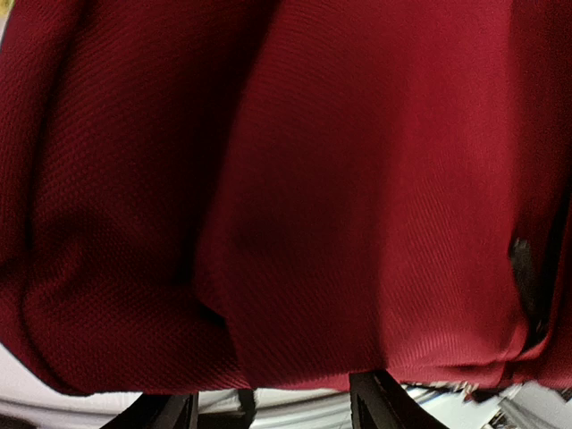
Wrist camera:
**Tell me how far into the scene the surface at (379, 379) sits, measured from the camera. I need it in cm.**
7.2 cm.

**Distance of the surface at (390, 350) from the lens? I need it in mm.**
77 mm.

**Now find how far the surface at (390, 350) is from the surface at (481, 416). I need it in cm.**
78.8 cm.

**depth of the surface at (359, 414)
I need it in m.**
0.079 m.

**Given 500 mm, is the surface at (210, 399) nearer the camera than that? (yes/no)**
Yes.

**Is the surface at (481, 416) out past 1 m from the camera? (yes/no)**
No.

